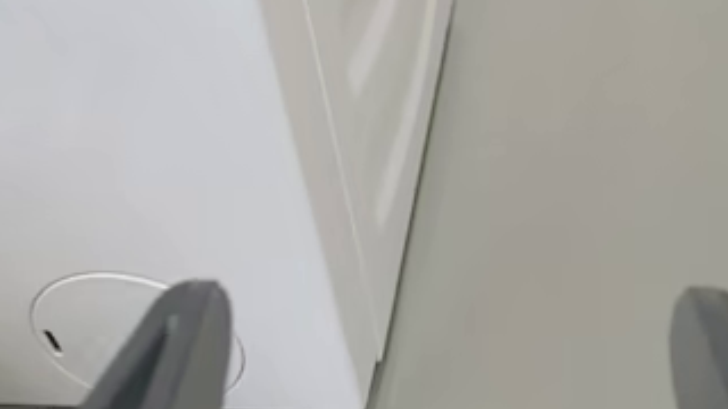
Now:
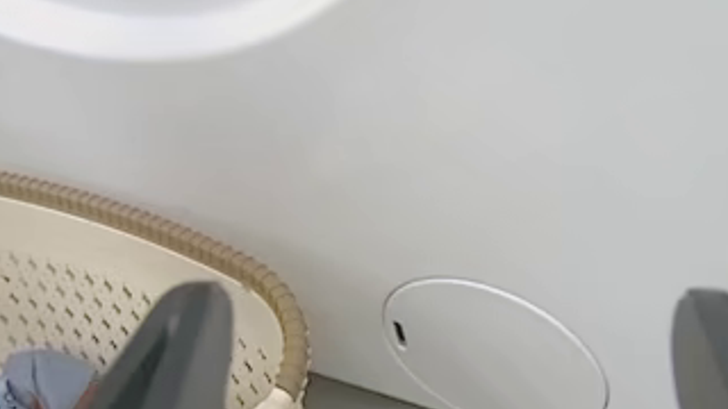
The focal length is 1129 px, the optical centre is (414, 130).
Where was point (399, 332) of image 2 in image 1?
[51, 340]
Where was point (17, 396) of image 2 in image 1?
out of view
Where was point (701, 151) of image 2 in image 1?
[226, 115]
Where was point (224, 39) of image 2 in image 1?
out of view
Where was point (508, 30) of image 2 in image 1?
[47, 46]
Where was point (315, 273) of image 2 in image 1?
out of view
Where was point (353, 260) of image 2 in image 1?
out of view
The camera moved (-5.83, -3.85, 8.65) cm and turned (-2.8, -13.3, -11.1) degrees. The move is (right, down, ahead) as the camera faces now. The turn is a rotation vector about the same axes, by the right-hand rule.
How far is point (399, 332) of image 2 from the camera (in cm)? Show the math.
Match in image 1: (51, 340)
Lens distortion: small
Without the rotation = (51, 340) rotated by (2.8, 13.3, 11.1) degrees = (298, 230)
Disparity in y = 230 - 332 = -102 px
Pixels from centre = 230 - 130 = 100 px
Depth = (focal length · move down - pixels from centre · move ahead) / disparity = (1129 · (-3.85) - 100 · 8.65) / (-102) = (-4346.65 - 865) / (-102) = -5211.65 / (-102) = 51.1 cm
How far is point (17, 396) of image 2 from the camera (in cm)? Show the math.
Match in image 1: out of view, so can't triangulate
Estimated depth ≈ 46.8 cm
